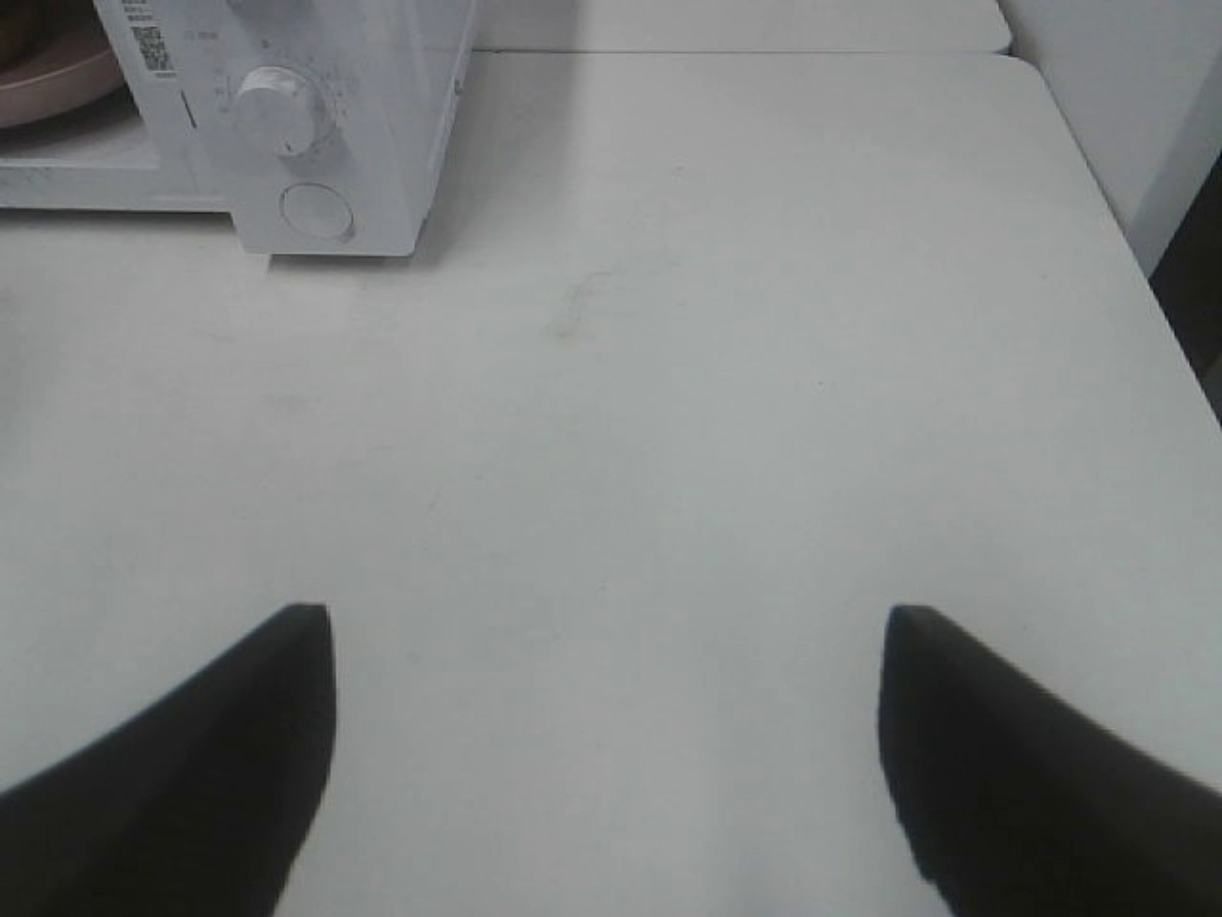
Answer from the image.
**Question:** In a top-bottom mirrored copy of this photo, which side shows the larger power knob at (281, 113), left or right?
**Answer:** Left

**Question:** After spinning the image a full circle, would the larger power knob at (281, 113) lie left or right of centre?
**Answer:** Left

